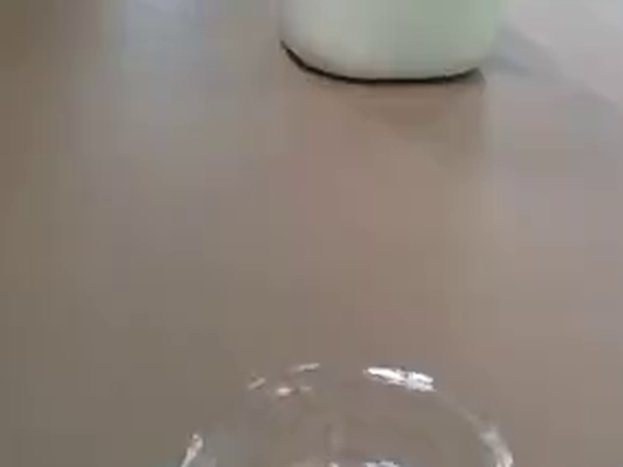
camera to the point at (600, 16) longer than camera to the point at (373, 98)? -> Yep
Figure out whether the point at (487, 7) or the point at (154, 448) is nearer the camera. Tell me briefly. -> That's the point at (154, 448).
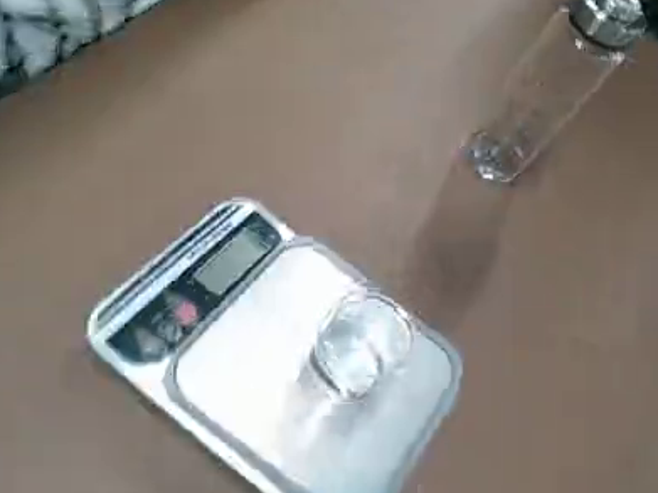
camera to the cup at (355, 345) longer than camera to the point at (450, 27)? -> Nope
